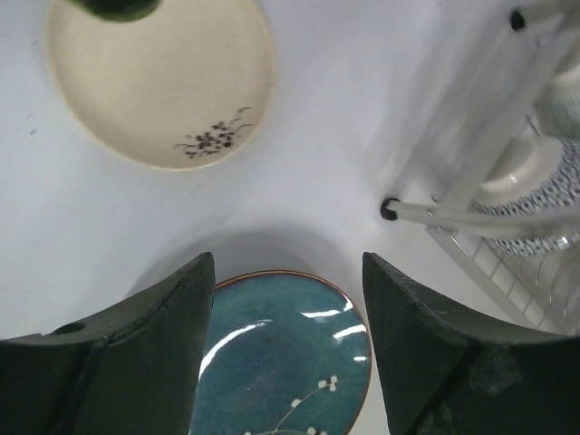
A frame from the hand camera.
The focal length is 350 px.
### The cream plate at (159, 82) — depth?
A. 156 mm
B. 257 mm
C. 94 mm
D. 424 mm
B.

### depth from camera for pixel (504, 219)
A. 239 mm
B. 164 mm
A.

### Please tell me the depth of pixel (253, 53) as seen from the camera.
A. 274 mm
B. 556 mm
A.

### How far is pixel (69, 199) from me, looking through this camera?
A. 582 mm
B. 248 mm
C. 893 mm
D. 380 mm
B.

